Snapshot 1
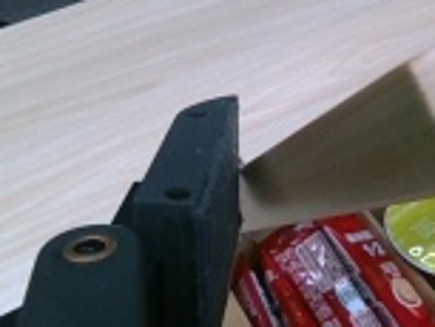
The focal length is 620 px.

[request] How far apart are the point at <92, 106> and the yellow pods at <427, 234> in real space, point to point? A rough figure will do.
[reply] roughly 25 centimeters
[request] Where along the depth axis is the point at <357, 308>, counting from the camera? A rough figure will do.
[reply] roughly 24 centimeters
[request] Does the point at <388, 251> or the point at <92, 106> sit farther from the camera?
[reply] the point at <92, 106>
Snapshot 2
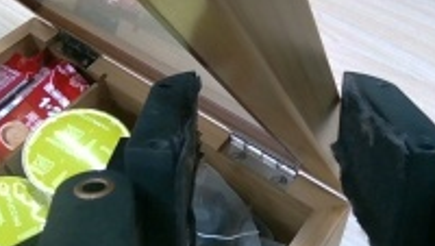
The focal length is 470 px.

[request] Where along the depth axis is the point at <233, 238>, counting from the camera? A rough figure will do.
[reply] roughly 21 centimeters
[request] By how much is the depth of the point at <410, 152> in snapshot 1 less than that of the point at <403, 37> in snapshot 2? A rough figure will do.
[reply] 31 centimeters
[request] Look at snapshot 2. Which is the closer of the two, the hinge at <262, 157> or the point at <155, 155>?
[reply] the point at <155, 155>
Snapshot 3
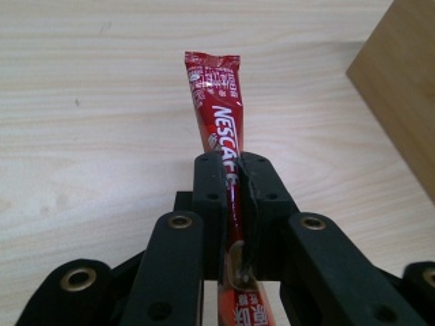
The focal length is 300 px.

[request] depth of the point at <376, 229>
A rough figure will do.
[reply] roughly 17 centimeters
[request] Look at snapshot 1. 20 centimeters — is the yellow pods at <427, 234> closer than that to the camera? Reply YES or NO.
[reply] NO
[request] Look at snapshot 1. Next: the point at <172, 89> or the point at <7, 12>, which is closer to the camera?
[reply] the point at <172, 89>
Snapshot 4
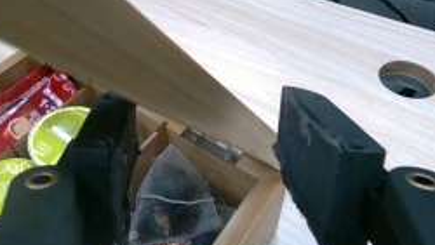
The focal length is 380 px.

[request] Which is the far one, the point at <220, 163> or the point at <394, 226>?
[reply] the point at <220, 163>
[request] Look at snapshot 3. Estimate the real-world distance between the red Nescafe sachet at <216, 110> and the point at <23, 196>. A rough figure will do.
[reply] roughly 11 centimeters
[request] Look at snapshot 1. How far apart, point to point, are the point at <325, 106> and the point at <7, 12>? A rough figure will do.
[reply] roughly 129 centimeters
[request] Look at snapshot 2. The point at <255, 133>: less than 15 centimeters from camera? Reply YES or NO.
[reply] NO
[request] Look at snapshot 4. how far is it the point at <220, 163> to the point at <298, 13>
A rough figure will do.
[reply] roughly 28 centimeters
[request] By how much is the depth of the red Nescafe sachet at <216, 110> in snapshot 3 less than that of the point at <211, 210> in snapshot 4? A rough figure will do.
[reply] 11 centimeters
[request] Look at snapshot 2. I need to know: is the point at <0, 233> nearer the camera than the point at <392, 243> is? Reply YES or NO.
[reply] NO
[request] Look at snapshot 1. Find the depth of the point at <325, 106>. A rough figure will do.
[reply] roughly 41 centimeters
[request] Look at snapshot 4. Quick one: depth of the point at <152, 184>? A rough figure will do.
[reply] roughly 21 centimeters
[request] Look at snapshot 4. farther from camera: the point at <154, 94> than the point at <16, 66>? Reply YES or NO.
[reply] NO
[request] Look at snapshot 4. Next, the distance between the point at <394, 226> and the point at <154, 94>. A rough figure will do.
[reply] roughly 5 centimeters
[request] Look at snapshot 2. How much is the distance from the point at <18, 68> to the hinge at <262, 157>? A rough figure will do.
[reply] roughly 15 centimeters
